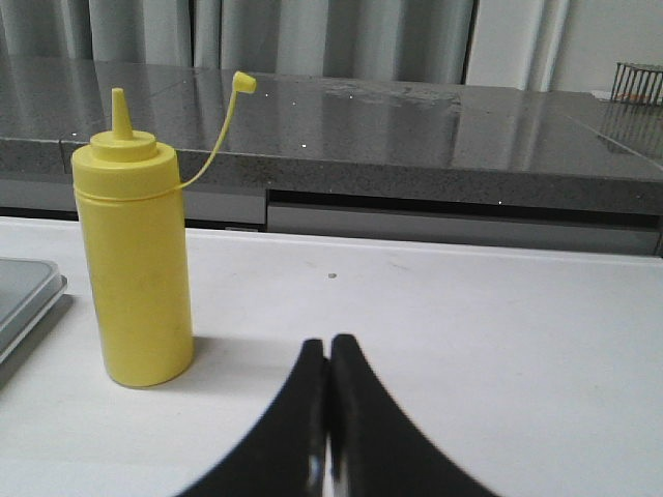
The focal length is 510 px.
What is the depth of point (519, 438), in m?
0.333
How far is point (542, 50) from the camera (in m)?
1.061
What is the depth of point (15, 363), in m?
0.373
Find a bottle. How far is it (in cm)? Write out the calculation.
Location: (130, 204)
Opposite edges: (84, 243), (183, 229)
Size in pixels = sqrt((183 - 84)^2 + (243 - 229)^2) = 100 px
Real size ≈ 5.9 cm
Distance from the camera = focal length * real size / size in pixels = 510 * 5.9 / 100 = 30.1 cm
